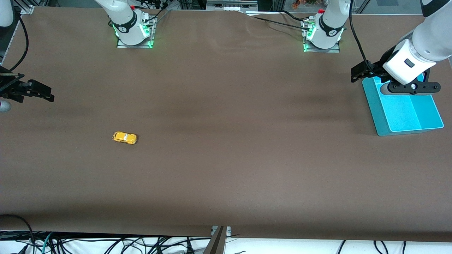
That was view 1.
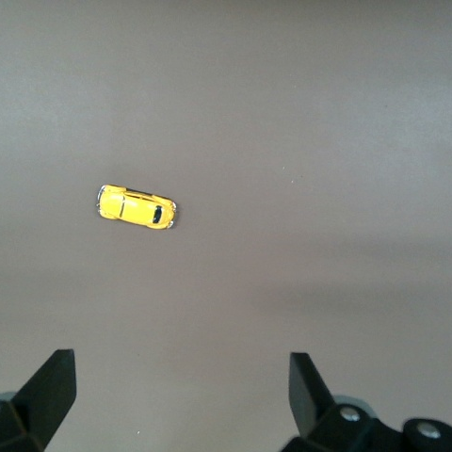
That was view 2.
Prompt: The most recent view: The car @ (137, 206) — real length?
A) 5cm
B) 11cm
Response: B) 11cm

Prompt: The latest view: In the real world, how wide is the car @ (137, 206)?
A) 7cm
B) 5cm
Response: B) 5cm

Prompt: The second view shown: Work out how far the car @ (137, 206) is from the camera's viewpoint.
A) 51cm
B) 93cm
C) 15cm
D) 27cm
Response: A) 51cm

